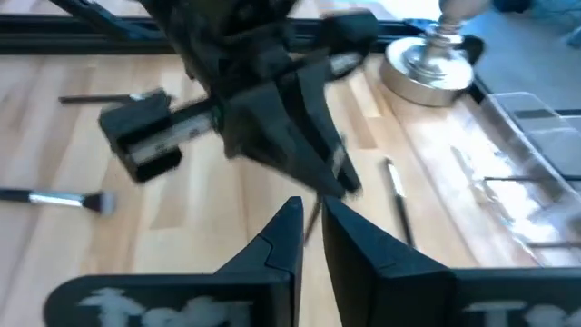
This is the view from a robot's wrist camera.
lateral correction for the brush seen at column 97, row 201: Left
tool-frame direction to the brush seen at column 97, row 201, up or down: Down
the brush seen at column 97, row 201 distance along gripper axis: 14.2 centimetres
